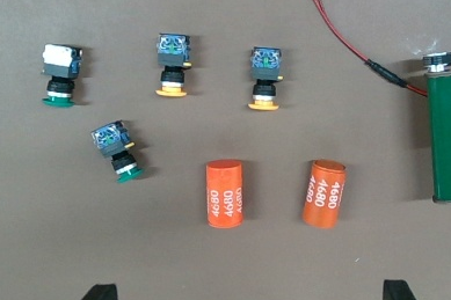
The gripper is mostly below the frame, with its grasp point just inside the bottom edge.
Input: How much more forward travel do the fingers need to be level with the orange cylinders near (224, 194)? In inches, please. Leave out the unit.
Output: 15.9
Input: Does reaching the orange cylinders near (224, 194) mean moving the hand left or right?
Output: left
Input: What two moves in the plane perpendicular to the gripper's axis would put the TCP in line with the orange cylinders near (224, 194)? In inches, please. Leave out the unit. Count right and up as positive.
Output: [-2.5, -2.5]
